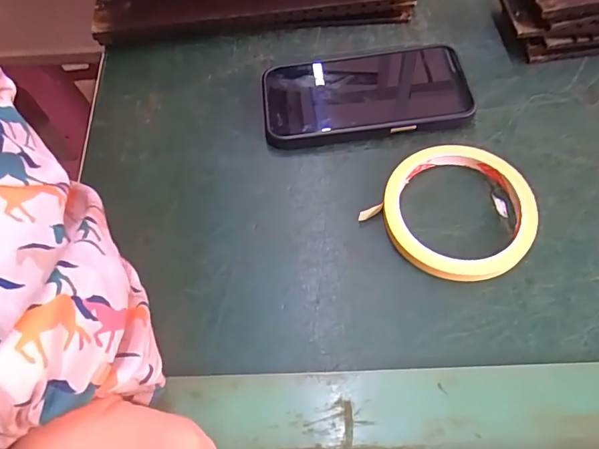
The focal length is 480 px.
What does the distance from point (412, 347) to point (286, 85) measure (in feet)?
0.700

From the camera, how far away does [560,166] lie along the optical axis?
1.072 feet

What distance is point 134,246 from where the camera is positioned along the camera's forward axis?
0.309 meters

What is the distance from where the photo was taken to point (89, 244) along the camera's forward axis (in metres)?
0.229

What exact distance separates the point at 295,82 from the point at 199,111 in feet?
0.254

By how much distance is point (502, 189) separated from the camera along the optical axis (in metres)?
0.318

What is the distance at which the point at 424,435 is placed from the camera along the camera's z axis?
0.244 metres

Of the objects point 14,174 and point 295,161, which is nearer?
point 14,174

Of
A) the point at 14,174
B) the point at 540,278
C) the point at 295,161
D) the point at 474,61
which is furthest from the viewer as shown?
the point at 474,61

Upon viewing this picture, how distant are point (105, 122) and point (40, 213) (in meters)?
0.148

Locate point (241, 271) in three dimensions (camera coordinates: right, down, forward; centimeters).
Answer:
(-3.7, 3.0, 30.1)

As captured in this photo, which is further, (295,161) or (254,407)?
(295,161)

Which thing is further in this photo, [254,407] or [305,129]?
[305,129]

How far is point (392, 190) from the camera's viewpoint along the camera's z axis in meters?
0.309

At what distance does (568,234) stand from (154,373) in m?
0.259

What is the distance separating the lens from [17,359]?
0.581 feet

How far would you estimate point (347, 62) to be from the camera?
385 mm

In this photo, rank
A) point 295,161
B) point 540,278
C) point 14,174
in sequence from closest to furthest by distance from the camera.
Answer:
point 14,174 < point 540,278 < point 295,161

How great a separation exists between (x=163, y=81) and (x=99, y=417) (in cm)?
27.1

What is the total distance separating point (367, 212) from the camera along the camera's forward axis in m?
0.307

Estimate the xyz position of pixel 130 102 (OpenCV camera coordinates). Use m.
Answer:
(-0.134, -0.096, 0.376)

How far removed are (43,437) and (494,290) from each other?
245mm

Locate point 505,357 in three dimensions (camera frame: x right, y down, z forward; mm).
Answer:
(116, 75, 267)
